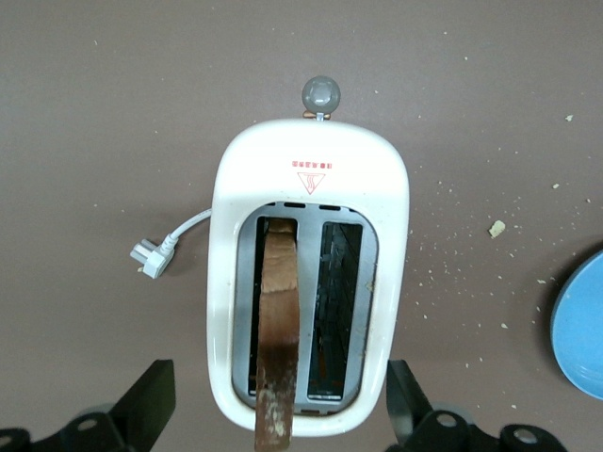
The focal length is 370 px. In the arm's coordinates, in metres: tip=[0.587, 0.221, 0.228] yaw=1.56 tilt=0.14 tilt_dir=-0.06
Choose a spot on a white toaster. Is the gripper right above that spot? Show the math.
White toaster: at (311, 178)
Where the gripper would land: (281, 367)
Error right in the picture: about 0.015 m
Error up in the picture: about 0.078 m
Picture right, in the arm's axes = (cos(yaw), sin(yaw)) = (cos(1.56), sin(1.56)) = (0.011, 1.000)
Picture up, in the arm's axes = (-sin(yaw), cos(yaw)) = (-1.000, 0.011)
Move = error right * picture right + error up * picture up = 0.015 * (0.011, 1.000) + 0.078 * (-1.000, 0.011) = (-0.078, 0.016) m
New position = tip + move = (0.587, 0.221) + (-0.078, 0.016) = (0.509, 0.237) m
Length of the move = sqrt((-0.078)^2 + 0.016^2) = 0.080 m
Lined up (within 0.02 m)? 0.080 >= 0.02, so no
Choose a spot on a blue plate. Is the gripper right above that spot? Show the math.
Blue plate: at (582, 330)
Where the gripper would land: (281, 367)
Error right in the picture: about 0.323 m
Error up in the picture: about -0.112 m (as if seen from straight overhead; perspective puts the point's pixel above the landing spot)
Picture right, in the arm's axes = (cos(yaw), sin(yaw)) = (cos(1.56), sin(1.56)) = (0.011, 1.000)
Picture up, in the arm's axes = (-sin(yaw), cos(yaw)) = (-1.000, 0.011)
Move = error right * picture right + error up * picture up = 0.323 * (0.011, 1.000) + (-0.112) * (-1.000, 0.011) = (0.116, 0.322) m
New position = tip + move = (0.587, 0.221) + (0.116, 0.322) = (0.703, 0.543) m
Length of the move = sqrt(0.116^2 + 0.322^2) = 0.342 m
Lined up (within 0.02 m)? 0.342 >= 0.02, so no
